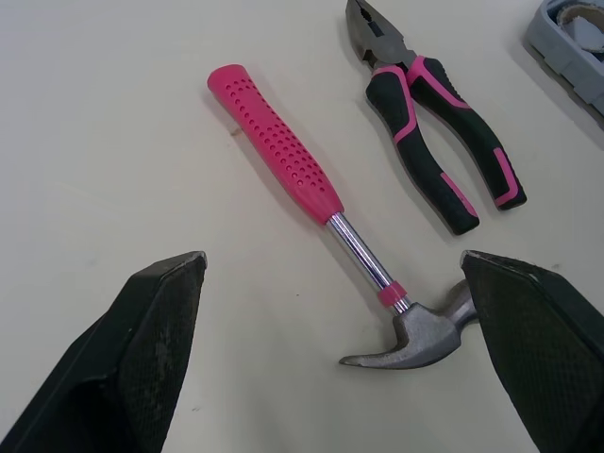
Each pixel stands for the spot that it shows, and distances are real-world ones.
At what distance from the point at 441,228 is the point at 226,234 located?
110 millimetres

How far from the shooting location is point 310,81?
0.717 ft

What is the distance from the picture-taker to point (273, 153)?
186mm

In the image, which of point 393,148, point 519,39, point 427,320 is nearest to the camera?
point 427,320

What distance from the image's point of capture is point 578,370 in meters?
0.061

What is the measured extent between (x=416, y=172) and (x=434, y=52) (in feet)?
0.306

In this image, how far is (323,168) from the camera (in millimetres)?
200

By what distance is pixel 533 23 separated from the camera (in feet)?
0.748

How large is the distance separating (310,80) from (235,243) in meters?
0.108

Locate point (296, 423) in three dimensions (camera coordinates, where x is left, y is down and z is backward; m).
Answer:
(0.003, 0.083, -0.157)

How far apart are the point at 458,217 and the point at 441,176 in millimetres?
22

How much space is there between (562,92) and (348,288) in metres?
0.186

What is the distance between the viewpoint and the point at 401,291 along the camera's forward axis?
17.0 cm

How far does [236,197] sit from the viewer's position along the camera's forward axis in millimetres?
191

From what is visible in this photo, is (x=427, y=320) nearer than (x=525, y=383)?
No

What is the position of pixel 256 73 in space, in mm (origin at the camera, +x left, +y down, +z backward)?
(28, -90, -217)

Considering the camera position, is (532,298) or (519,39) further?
(519,39)

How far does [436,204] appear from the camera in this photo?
190mm

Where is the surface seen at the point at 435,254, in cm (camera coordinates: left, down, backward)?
(-6.7, 1.4, -18.9)

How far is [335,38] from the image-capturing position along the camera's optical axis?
23.1 cm

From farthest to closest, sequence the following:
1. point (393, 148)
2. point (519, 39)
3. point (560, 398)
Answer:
point (519, 39)
point (393, 148)
point (560, 398)

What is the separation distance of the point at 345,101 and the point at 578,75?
0.141 m

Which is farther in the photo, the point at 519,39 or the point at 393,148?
the point at 519,39
